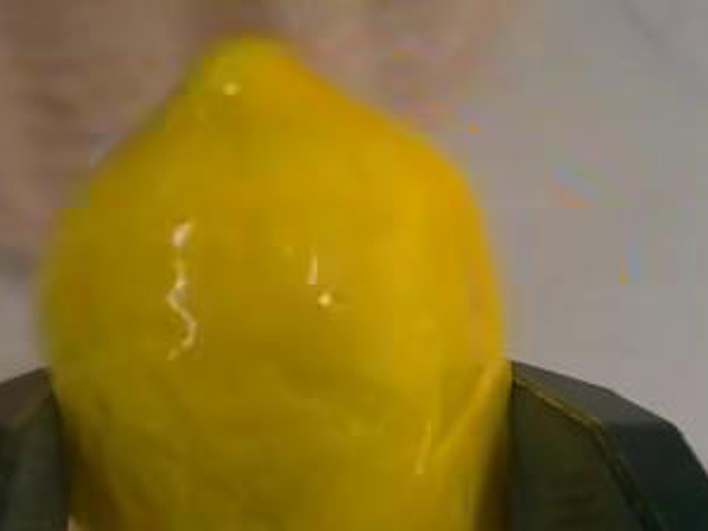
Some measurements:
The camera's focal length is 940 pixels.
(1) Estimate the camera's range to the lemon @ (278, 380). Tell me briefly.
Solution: 7.8 cm from the camera.
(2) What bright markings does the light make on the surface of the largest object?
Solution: It makes small white glints, including a wavy streak on the left side.
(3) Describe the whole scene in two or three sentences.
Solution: A shiny yellow lemon, or a lemon-like object, fills much of the view, with its pointed tip toward the top. Dark gripper fingers sit on either side of it near the bottom of the photo. The background is a blurry pale grey surface with a brownish-pink area at the upper left.
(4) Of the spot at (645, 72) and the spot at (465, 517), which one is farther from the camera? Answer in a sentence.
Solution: That would be the spot at (645, 72).
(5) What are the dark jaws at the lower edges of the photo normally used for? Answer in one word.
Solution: Gripping
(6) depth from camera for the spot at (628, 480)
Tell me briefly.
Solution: Somewhere near 7.1 cm.
